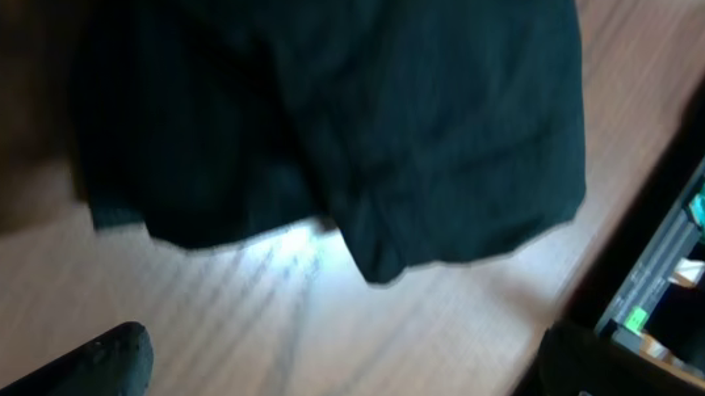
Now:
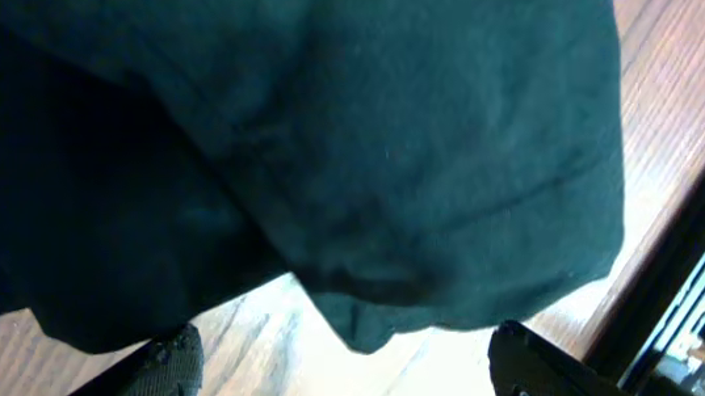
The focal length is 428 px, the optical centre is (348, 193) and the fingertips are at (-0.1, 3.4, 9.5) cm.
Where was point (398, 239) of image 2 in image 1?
[420, 180]
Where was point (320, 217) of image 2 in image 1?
[365, 158]
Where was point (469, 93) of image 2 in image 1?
[478, 68]
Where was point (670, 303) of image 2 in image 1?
[625, 279]
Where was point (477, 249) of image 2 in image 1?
[477, 190]
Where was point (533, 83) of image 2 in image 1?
[522, 63]
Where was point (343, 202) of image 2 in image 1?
[382, 147]
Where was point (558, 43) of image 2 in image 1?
[540, 35]
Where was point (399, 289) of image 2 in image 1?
[415, 227]
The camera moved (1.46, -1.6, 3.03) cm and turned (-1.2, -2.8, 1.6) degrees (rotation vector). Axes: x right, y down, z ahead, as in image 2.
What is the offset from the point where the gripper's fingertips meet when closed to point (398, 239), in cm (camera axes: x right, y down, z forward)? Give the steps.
Same point in image 1: (420, 180)
Lens distortion: small
Corrected for the turn = (420, 180) rotated by (1.2, 2.8, -1.6) degrees = (441, 169)
Disparity in y = 169 - 239 = -70 px
Pixels from centre = 169 - 193 = -24 px
Depth = (focal length · move down - pixels from centre · move ahead) / disparity = (428 · (-1.6) - (-24) · 3.03) / (-70) = (-684.8 - (-72.72)) / (-70) = -612.08 / (-70) = 8.7 cm
Right of the camera = (x - centre x) · depth / focal length = (398 - 348) · 8.7 / 428 = 1.0 cm
Down from the camera = (y - centre y) · depth / focal length = (239 - 193) · 8.7 / 428 = 0.9 cm
Offset = (right, down, depth) - fingertips = (1.0, 0.9, 8.7) - (-0.1, 3.4, 9.5) = (1.1, -2.5, -0.8) cm
Between the fingers? no
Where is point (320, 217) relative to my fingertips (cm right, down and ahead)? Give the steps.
Same point in image 1: (365, 158)
Lens distortion: small
Corrected for the turn = (365, 158) rotated by (1.2, 2.8, -1.6) degrees = (385, 148)
Disparity in y = 148 - 217 = -69 px
Pixels from centre = 148 - 193 = -45 px
Depth = (focal length · move down - pixels from centre · move ahead) / disparity = (428 · (-1.6) - (-45) · 3.03) / (-69) = (-684.8 - (-136.35)) / (-69) = -548.45 / (-69) = 7.9 cm
Right of the camera = (x - centre x) · depth / focal length = (320 - 348) · 7.9 / 428 = -0.5 cm
Down from the camera = (y - centre y) · depth / focal length = (217 - 193) · 7.9 / 428 = 0.4 cm
Offset = (right, down, depth) - fingertips = (-0.5, 0.4, 7.9) - (-0.1, 3.4, 9.5) = (-0.4, -3.0, -1.6) cm
Between the fingers? no
